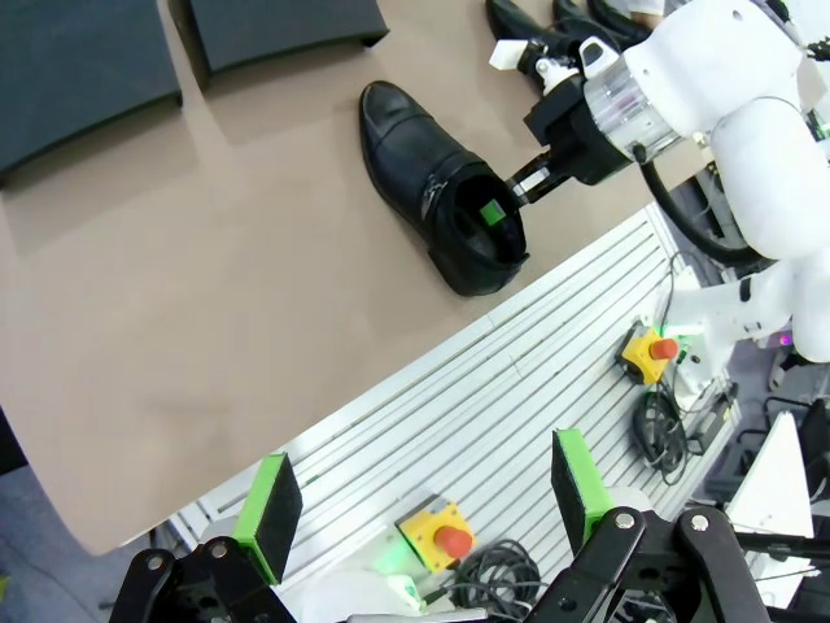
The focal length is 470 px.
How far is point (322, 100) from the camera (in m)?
0.501
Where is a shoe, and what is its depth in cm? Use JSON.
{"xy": [433, 182], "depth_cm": 46.0}
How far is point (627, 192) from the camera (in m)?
0.692
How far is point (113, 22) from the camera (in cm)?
33.1
